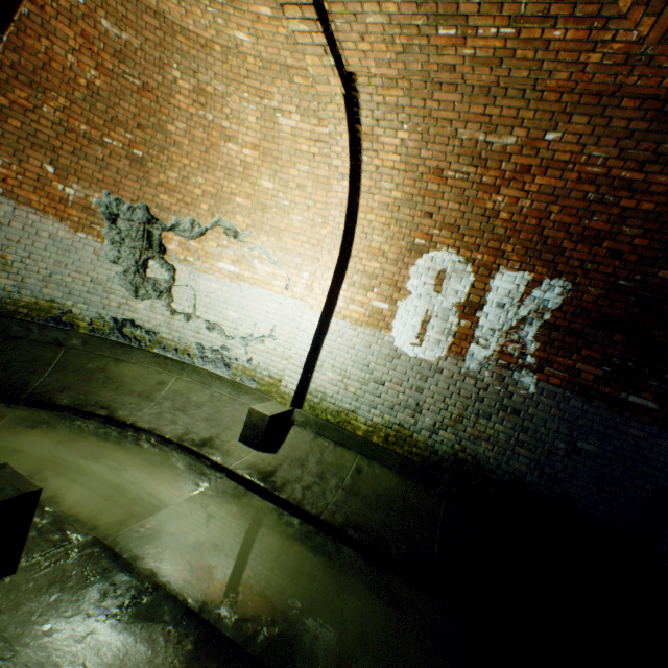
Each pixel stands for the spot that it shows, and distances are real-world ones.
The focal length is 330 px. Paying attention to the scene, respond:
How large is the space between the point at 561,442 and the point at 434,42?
4601 mm

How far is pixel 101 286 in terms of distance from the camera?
5.46 metres

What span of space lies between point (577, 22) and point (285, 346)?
15.5 feet

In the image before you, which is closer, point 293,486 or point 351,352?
point 293,486

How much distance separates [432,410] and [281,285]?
10.1 ft

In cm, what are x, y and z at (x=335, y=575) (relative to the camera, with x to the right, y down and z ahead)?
(1, 223, 308)

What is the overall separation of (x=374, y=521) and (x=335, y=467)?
93 centimetres

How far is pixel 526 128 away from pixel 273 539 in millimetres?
4835

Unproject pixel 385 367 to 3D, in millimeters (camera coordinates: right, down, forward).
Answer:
(778, 511, 5027)

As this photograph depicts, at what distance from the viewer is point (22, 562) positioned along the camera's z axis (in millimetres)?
2076

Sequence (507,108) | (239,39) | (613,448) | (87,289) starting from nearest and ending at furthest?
(507,108) < (239,39) < (613,448) < (87,289)

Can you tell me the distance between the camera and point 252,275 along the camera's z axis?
567cm

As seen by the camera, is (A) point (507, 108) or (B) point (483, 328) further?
(B) point (483, 328)

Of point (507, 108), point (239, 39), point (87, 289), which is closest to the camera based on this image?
point (507, 108)

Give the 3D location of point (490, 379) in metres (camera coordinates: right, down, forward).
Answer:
(2.13, 0.62, 4.57)

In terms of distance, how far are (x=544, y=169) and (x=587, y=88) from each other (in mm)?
896

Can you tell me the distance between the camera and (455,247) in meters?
4.56

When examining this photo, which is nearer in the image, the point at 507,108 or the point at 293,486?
the point at 507,108

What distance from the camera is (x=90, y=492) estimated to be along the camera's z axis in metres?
3.07

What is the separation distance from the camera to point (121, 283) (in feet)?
18.2

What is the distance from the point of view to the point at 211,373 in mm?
5688

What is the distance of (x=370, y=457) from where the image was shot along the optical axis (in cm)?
490

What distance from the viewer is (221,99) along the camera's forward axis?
14.9ft
